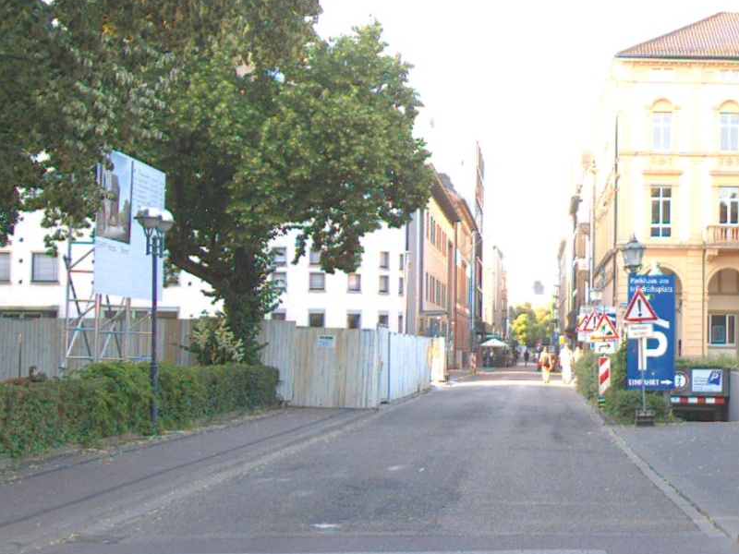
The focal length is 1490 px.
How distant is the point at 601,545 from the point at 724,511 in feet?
9.61

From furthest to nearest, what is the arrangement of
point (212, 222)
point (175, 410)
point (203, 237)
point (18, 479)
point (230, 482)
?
1. point (203, 237)
2. point (212, 222)
3. point (175, 410)
4. point (230, 482)
5. point (18, 479)

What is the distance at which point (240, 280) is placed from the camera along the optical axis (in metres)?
38.8

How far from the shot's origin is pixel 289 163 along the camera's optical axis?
35.0 meters

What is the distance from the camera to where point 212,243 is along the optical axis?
40158 mm

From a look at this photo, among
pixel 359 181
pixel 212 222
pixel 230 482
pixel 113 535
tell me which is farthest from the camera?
pixel 212 222

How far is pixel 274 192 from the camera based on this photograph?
33556 millimetres

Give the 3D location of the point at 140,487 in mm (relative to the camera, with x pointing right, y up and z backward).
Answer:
(-2631, -2332, -17833)

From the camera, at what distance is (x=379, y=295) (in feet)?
257

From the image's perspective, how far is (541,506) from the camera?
16.1 m

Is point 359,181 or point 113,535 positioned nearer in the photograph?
point 113,535

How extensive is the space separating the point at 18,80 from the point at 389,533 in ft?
38.0

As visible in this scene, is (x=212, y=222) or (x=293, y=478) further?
(x=212, y=222)

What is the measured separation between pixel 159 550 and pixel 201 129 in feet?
71.6

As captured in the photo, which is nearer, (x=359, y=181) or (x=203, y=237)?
(x=359, y=181)

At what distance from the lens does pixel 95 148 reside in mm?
22281

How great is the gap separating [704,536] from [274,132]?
2276 cm

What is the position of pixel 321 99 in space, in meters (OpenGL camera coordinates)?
(-1.15, 4.16, -37.24)

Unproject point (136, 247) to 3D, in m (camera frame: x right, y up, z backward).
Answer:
(-4.54, 0.54, -30.25)

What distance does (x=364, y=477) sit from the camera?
783 inches

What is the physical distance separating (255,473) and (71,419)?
9.39ft

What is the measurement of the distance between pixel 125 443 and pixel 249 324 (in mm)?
14140

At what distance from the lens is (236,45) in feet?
44.2
